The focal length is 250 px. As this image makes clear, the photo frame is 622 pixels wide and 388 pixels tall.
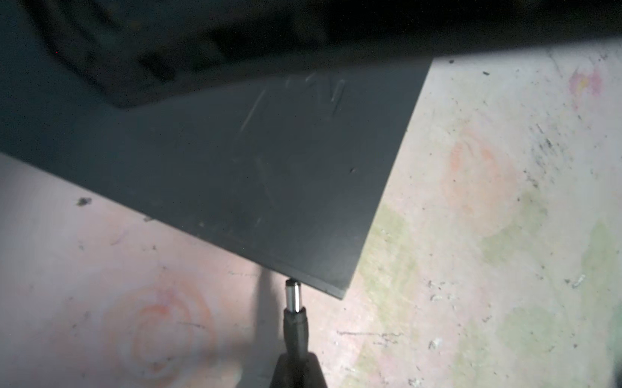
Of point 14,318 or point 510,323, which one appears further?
point 510,323

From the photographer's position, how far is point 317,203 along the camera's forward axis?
94 millimetres

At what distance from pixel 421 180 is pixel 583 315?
0.413 feet

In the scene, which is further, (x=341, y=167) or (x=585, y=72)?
(x=585, y=72)

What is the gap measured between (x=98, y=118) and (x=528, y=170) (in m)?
0.19

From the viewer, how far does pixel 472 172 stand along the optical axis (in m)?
0.13

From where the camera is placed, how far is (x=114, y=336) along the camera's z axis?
2.94 inches

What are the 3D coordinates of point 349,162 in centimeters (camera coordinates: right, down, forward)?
(1.4, -1.1, 9.8)

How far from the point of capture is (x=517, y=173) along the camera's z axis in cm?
13.5

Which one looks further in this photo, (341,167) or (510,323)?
(510,323)

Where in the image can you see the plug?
(295, 325)

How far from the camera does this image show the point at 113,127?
0.08m

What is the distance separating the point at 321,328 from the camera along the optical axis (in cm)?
9.7

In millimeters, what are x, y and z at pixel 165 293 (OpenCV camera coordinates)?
(-49, 32, 81)

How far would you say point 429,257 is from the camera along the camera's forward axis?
0.12 meters

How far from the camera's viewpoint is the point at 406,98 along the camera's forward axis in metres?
0.11

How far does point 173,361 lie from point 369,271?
79mm

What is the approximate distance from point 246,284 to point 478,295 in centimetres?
11.0
